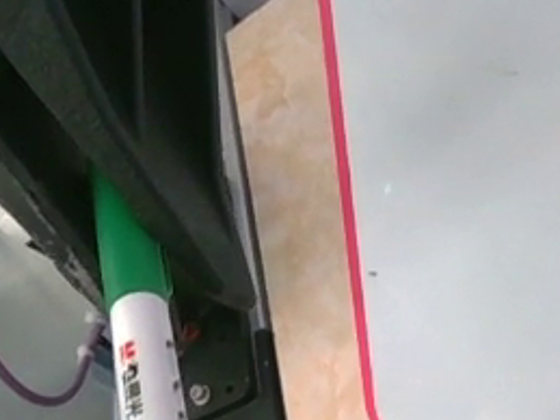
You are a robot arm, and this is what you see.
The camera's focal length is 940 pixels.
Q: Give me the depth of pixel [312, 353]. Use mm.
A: 569
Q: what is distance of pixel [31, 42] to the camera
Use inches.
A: 6.5
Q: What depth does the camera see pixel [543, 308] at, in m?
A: 0.375
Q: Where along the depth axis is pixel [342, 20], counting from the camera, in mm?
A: 397
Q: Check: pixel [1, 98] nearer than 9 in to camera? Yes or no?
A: Yes
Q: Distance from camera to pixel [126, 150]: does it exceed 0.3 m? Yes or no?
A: No
